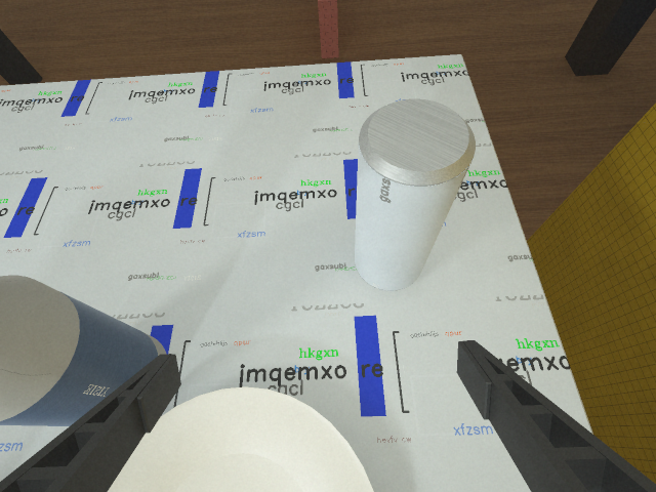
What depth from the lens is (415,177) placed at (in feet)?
0.483

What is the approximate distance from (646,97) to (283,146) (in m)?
2.124

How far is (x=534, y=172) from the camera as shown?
1.477m

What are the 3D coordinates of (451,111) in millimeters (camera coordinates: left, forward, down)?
(-58, 162, -63)

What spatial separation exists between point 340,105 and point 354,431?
0.985 feet

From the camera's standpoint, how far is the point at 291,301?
0.863 feet

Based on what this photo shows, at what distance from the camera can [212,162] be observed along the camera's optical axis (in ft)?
1.095

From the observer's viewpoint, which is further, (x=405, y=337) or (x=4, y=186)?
(x=4, y=186)

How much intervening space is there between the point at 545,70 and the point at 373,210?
2.130m

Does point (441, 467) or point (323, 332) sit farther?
point (323, 332)

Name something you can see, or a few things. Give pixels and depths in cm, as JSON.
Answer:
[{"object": "bottle", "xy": [60, 355], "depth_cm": 15.2}, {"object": "can", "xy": [406, 187], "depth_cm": 15.0}]

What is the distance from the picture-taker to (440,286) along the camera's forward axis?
26.3 centimetres

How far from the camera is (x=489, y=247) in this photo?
0.276m

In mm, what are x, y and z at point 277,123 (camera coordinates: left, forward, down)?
(52, 354, -125)

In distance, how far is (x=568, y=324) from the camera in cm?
68.2

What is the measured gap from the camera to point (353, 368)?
0.238m

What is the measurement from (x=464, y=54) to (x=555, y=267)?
1.601m

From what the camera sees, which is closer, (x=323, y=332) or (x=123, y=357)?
(x=123, y=357)
